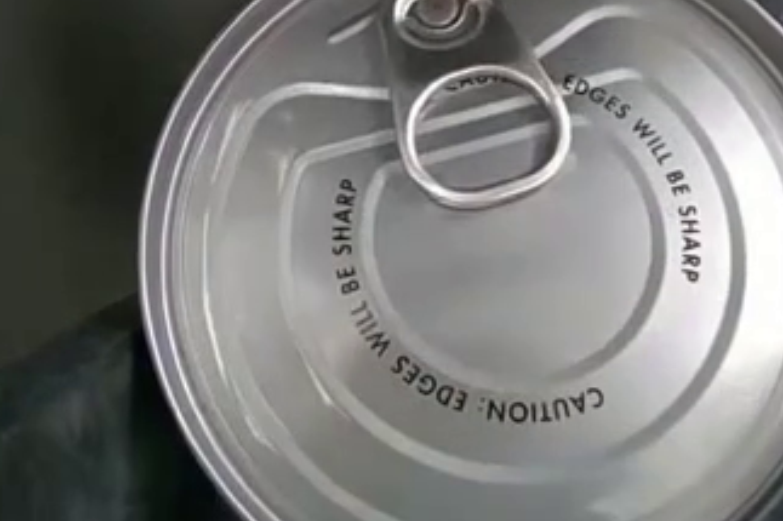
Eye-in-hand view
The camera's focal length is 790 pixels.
Q: In the picture from the camera on the wrist, what's the up/down difference between the lid and the gripper's direction line?
A: 15mm up
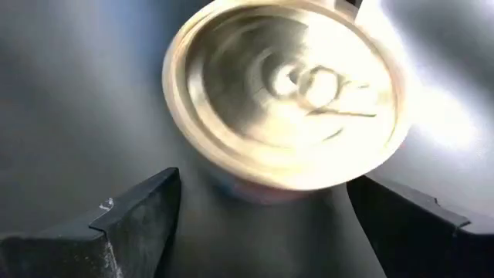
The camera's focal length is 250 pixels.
Q: In the picture from the camera on the wrist, what's the up/down difference between the can and the gripper's direction line?
A: 42mm up
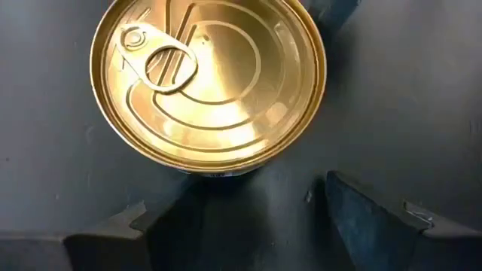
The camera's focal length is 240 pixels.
Q: In the picture from the camera on the wrist, what's the up/down difference between the gold-topped round metal tin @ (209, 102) and the gripper's direction line?
A: 36mm up
